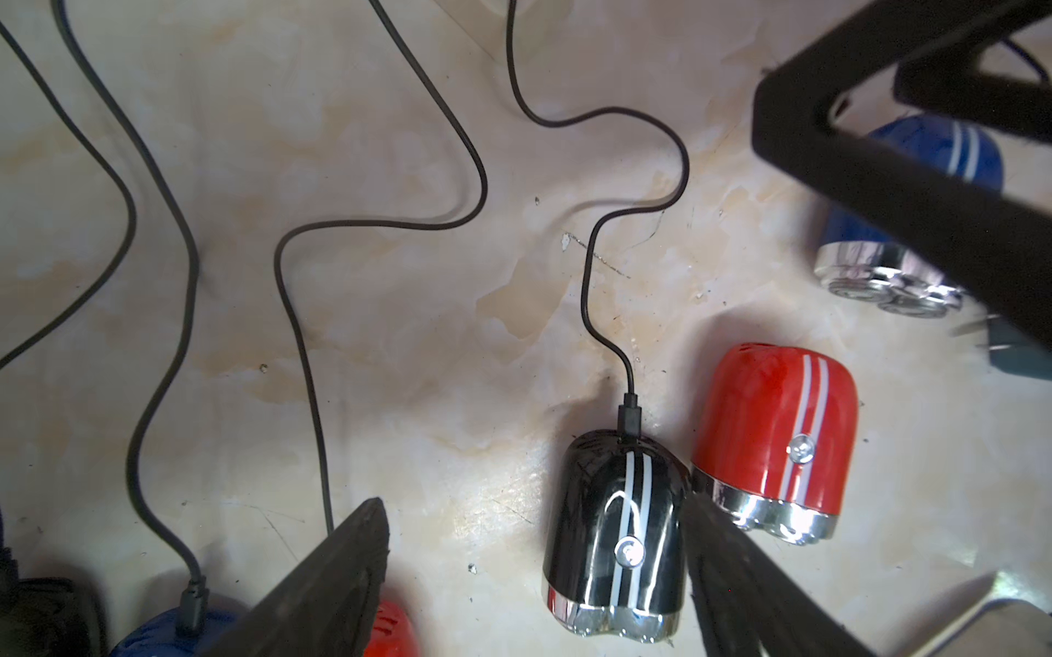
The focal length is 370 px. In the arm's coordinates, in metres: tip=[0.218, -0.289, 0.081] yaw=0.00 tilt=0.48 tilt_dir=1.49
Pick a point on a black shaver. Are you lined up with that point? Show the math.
Black shaver: at (618, 534)
Where the gripper would land: (523, 437)
Gap right in the picture ≈ 0.034 m
Gap up in the picture ≈ -0.025 m
Picture right, in the arm's axes = (cos(yaw), sin(yaw)) = (cos(0.00), sin(0.00)) = (1.000, 0.000)
Picture up, in the arm's axes = (-sin(yaw), cos(yaw)) = (0.000, 1.000)
Move = gap right × picture right + gap up × picture up = 0.034 × (1.000, 0.000) + (-0.025) × (0.000, 1.000) = (0.034, -0.025) m
Target = tip + move = (0.218, -0.289) + (0.034, -0.025) = (0.252, -0.314) m
Length of the move = √(0.034² + (-0.025)²) = 0.042 m
Lined up (within 0.02 m)? 0.042 ≥ 0.02, so no
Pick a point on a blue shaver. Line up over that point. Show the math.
Blue shaver: at (924, 140)
Where the gripper would land: (523, 437)
Gap right in the picture ≈ 0.154 m
Gap up in the picture ≈ 0.113 m
Picture right, in the arm's axes = (cos(yaw), sin(yaw)) = (cos(0.00), sin(0.00)) = (1.000, 0.000)
Picture up, in the arm's axes = (-sin(yaw), cos(yaw)) = (0.000, 1.000)
Move = gap right × picture right + gap up × picture up = 0.154 × (1.000, 0.000) + 0.113 × (0.000, 1.000) = (0.154, 0.113) m
Target = tip + move = (0.218, -0.289) + (0.154, 0.113) = (0.372, -0.176) m
Length of the move = √(0.154² + 0.113²) = 0.191 m
Lined up already (within 0.02 m)? 0.191 ≥ 0.02, so no
